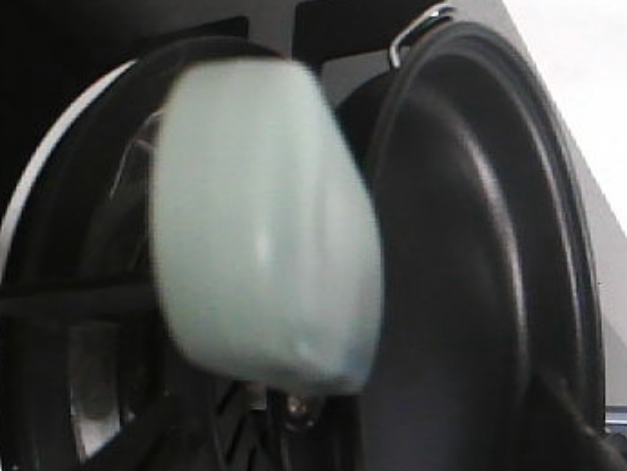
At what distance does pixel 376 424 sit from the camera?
218 millimetres

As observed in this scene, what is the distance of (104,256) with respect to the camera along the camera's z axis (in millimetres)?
192

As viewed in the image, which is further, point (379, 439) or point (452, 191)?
point (452, 191)

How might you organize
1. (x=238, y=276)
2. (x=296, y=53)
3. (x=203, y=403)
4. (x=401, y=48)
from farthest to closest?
(x=296, y=53) > (x=401, y=48) > (x=203, y=403) > (x=238, y=276)

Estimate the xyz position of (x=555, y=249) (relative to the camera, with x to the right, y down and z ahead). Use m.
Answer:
(0.077, 0.004, 0.280)

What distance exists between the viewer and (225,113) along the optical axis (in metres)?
0.106

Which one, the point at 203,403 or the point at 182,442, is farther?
the point at 203,403

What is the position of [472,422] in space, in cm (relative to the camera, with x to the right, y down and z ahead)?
(4.8, 5.6, 26.2)

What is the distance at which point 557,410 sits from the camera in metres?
0.112

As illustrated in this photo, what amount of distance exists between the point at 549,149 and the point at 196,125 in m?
0.183

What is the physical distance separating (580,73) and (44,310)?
456mm

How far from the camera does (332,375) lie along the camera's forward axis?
114mm

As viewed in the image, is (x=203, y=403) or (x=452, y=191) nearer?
(x=203, y=403)

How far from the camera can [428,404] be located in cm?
24.3

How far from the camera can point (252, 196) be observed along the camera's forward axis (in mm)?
101

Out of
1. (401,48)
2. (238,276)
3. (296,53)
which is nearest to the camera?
(238,276)

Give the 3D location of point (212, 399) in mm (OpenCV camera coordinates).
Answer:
(-23, 37, 202)

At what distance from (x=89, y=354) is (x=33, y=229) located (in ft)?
0.107

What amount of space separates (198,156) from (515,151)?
0.574ft

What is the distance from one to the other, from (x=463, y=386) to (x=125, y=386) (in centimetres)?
10.3

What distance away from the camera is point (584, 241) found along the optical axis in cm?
28.2

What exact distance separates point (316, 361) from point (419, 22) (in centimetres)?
13.3

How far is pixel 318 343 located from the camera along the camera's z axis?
10.7 centimetres
